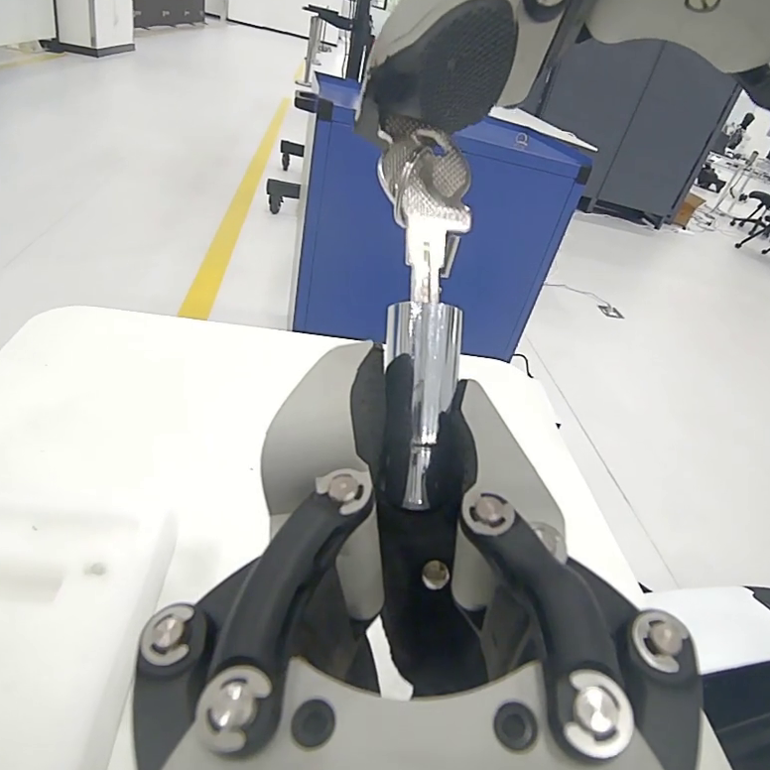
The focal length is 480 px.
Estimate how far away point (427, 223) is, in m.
0.118
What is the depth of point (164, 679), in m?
0.062
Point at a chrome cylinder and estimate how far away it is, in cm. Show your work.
Location: (426, 332)
Opposite edges: (413, 508), (426, 302)
Size in pixels = √((426 - 413)² + (508 - 302)²) = 206 px
Real size ≈ 4.9 cm
Depth = focal length · real size / size in pixels = 480 · 4.9 / 206 = 11.4 cm
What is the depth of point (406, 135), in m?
0.118
